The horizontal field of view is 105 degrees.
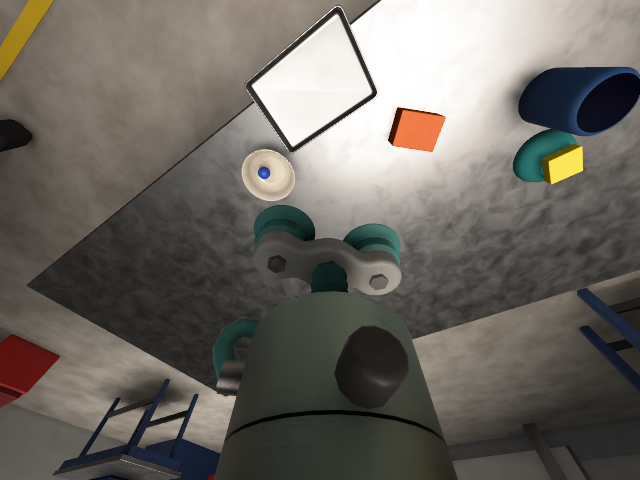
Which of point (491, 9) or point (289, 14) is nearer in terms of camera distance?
point (491, 9)

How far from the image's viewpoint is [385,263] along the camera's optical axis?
11.0 cm

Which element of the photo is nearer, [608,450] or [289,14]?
[289,14]

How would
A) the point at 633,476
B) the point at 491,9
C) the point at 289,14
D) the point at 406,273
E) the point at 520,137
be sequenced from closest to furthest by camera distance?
the point at 491,9 → the point at 520,137 → the point at 406,273 → the point at 289,14 → the point at 633,476

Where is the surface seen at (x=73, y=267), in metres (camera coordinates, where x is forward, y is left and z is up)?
(0.818, 0.824, -0.092)

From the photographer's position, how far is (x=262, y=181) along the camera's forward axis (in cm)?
61.8

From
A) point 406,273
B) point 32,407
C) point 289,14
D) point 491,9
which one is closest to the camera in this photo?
point 491,9

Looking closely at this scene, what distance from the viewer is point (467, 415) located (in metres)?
3.413

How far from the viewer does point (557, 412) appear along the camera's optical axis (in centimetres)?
328.7

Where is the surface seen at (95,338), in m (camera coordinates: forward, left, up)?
(2.568, 2.357, -1.034)

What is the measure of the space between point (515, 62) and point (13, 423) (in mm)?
6426

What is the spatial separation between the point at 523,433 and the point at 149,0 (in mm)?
6153

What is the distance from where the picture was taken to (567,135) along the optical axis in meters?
0.524

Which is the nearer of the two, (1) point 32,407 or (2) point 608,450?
(2) point 608,450

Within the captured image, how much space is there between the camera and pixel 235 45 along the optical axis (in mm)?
1152

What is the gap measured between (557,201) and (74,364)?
175.66 inches

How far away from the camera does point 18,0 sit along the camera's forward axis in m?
1.081

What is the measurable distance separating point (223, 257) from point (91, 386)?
407.0cm

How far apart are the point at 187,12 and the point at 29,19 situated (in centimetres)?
73.2

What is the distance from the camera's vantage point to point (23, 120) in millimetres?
1364

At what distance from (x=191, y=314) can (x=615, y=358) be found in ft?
10.373

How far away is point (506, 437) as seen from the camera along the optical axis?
3820mm

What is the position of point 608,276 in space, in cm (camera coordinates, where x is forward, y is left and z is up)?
(78.0, -92.0, -11.6)
